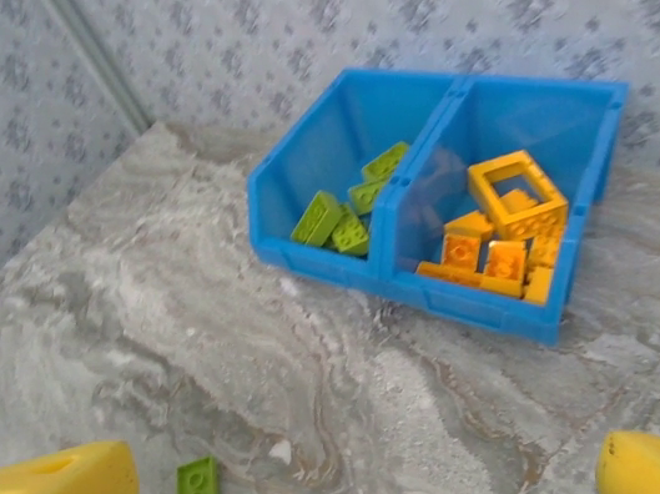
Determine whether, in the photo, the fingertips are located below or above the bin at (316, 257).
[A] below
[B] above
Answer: [A] below
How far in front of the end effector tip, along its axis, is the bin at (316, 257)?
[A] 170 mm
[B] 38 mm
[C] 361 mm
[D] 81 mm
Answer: [C] 361 mm
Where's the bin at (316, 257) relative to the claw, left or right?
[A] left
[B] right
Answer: [A] left
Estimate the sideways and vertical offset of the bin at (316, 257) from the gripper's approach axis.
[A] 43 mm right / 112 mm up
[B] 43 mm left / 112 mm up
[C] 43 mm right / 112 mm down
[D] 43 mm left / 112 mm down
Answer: [D] 43 mm left / 112 mm down
